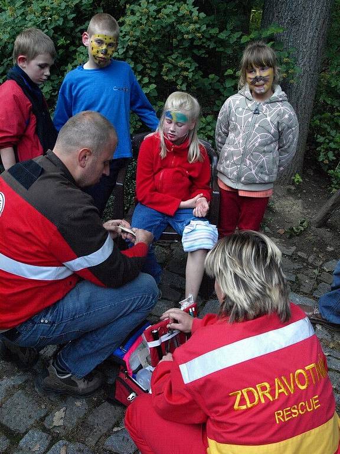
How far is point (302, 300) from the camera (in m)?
3.676
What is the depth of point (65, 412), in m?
2.572
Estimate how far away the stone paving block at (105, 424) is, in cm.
253.7
